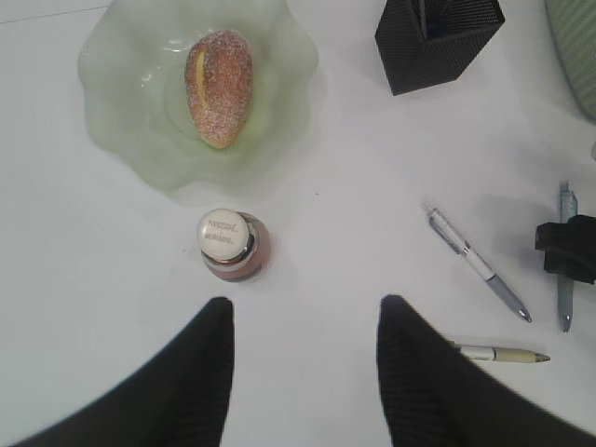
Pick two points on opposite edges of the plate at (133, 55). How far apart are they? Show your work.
Actual span ≈ 20.4 cm
Edge pixels: (84, 95), (307, 95)
Apparent span = 307 − 84 = 223 px
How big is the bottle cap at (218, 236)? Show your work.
Actual span ≈ 3.2 cm
Edge pixels: (199, 246), (246, 223)
Apparent span = √((246 − 199)² + (246 − 223)²) = 52 px
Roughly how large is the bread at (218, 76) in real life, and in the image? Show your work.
Actual span ≈ 10.9 cm
Edge pixels: (218, 31), (218, 147)
Apparent span = 147 − 31 = 116 px
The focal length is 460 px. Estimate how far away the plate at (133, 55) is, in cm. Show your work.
Depth = focal length × actual span ÷ apparent span = 460 × 20.4 ÷ 223 = 42.1 cm
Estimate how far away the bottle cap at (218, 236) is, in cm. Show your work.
Depth = focal length × actual span ÷ apparent span = 460 × 3.2 ÷ 52 = 28.3 cm
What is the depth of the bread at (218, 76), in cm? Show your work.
Depth = focal length × actual span ÷ apparent span = 460 × 10.9 ÷ 116 = 43.2 cm
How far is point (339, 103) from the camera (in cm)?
48.2
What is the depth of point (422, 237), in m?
0.459
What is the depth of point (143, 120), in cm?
45.8
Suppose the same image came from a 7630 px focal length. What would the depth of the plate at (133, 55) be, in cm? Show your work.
Depth = focal length × actual span ÷ apparent span = 7630 × 20.4 ÷ 223 = 698.0 cm
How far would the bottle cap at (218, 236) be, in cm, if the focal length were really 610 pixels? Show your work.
Depth = focal length × actual span ÷ apparent span = 610 × 3.2 ÷ 52 = 37.5 cm
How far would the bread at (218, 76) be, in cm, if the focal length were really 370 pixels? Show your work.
Depth = focal length × actual span ÷ apparent span = 370 × 10.9 ÷ 116 = 34.8 cm
